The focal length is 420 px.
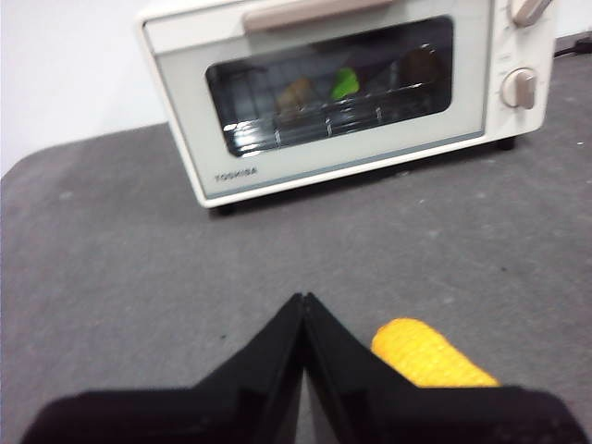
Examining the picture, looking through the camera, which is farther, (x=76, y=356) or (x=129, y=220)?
(x=129, y=220)

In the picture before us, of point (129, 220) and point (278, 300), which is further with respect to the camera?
point (129, 220)

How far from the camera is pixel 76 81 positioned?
2.290 feet

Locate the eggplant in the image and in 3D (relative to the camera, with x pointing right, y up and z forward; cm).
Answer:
(344,84), at (3.9, 13.0, 39.7)

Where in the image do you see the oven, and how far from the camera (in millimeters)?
[348,137], 414 millimeters

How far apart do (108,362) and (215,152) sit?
0.653 feet

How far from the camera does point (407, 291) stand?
324mm

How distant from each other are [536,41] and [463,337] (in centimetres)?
28.2

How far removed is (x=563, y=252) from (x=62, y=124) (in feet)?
2.508

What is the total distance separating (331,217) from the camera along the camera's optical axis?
422mm

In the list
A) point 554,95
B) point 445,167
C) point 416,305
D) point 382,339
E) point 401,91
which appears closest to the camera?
point 382,339

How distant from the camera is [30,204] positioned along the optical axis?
1.833 ft

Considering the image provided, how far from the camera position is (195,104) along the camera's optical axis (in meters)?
0.365

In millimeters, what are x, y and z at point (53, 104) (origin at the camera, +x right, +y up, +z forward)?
(-421, 199, 710)

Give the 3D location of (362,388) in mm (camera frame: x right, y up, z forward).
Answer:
(11, -30, 76)

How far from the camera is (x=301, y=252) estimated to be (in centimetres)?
38.5

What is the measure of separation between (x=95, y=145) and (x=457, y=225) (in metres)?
0.601

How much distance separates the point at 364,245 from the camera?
14.86 inches

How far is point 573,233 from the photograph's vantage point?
1.138 feet
